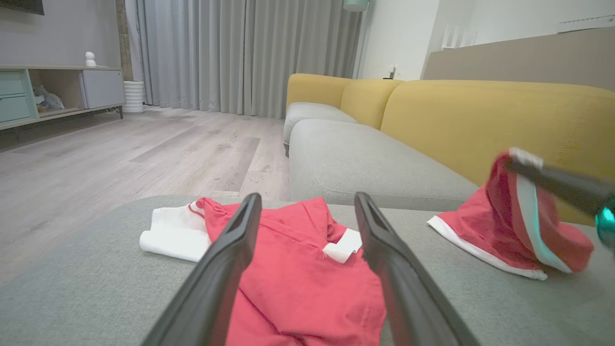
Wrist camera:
Query: does the camera sit more than 1.7 ft from the yellow sofa at pixel [480, 111]
Result: Yep.
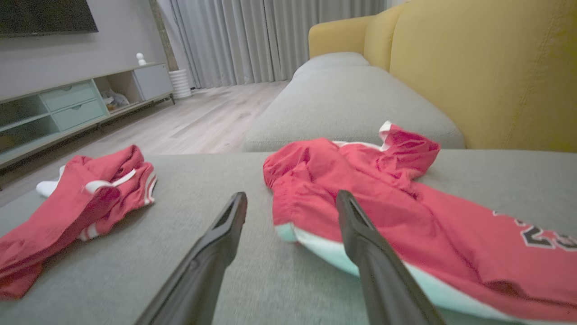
Query: does the camera sit more than 3.5 ft from the yellow backrest at pixel [487, 67]
Result: Nope.
